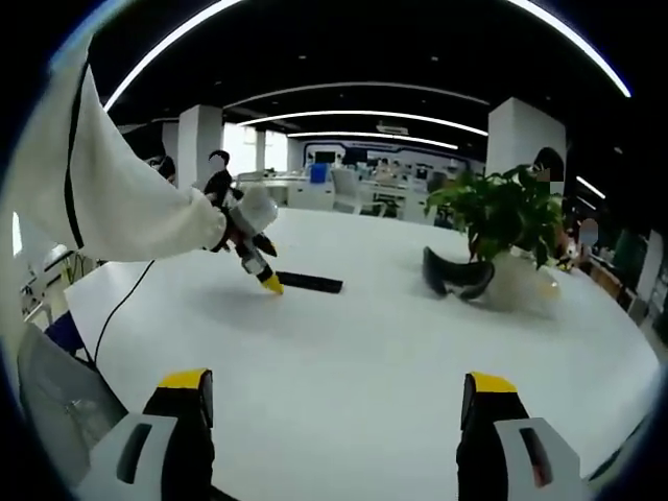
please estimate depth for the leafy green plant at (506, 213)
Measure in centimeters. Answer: 33.6 cm
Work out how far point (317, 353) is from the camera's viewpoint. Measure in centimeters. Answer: 29.1 cm
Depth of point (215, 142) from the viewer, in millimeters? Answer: 3276 mm
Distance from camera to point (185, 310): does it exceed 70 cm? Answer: no
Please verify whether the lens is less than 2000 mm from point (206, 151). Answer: no
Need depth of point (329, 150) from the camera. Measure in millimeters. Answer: 5071 mm
